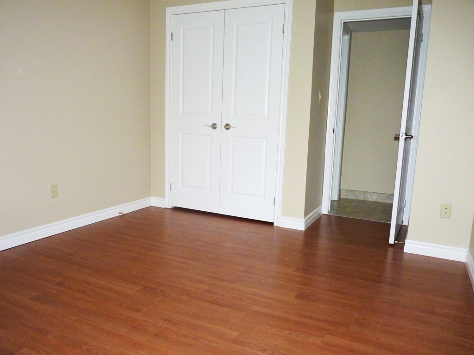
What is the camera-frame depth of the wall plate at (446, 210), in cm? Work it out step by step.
Opposite edges: (445, 203), (445, 218)
True span across the line of sight ≈ 11.7 cm
Span in the image = 218 - 203 = 15 px
Focal length ≈ 370 px
Depth = focal length × true span / span in the image = 370 × 11.7 / 15 = 288.6 cm
